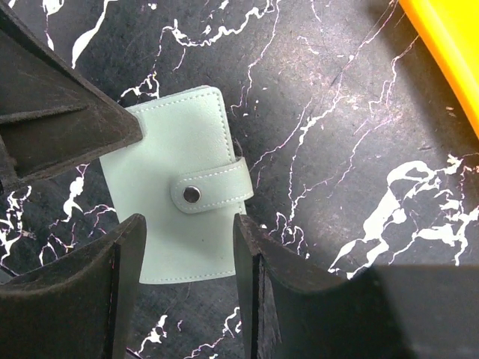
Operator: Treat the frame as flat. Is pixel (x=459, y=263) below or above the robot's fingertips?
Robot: below
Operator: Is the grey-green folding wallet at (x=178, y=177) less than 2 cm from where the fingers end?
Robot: no
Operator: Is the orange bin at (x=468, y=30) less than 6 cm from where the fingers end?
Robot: no
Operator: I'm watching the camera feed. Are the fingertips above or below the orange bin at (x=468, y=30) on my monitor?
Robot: below
